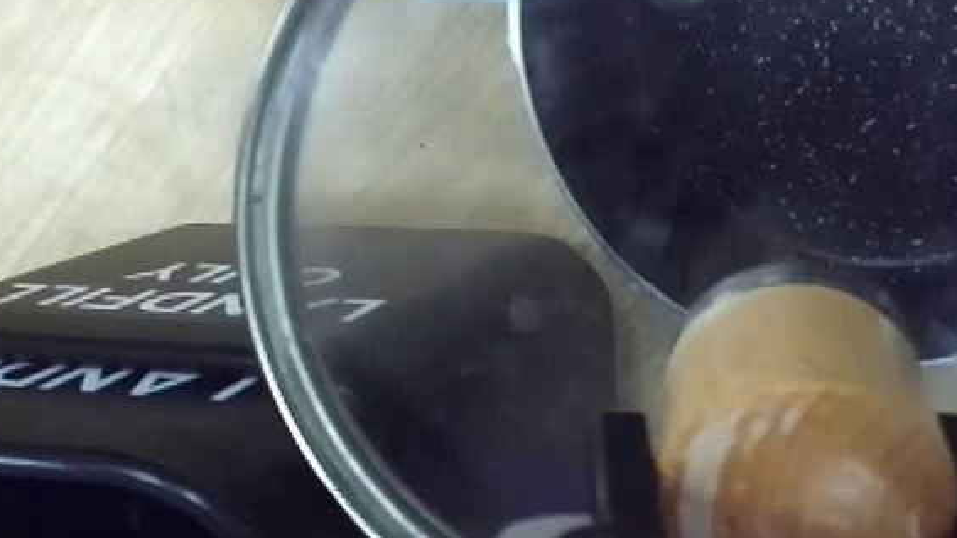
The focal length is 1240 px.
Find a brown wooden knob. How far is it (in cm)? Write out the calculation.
Location: (805, 452)
Edges: (660, 464), (942, 434)
Size in pixels = sqrt((942 - 660)^2 + (464 - 434)^2) = 284 px
True size ≈ 3.3 cm
Distance from the camera = focal length * true size / size in pixels = 1240 * 3.3 / 284 = 14.4 cm
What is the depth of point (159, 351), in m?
0.266
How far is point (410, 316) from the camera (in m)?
0.208
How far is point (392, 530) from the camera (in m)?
0.210
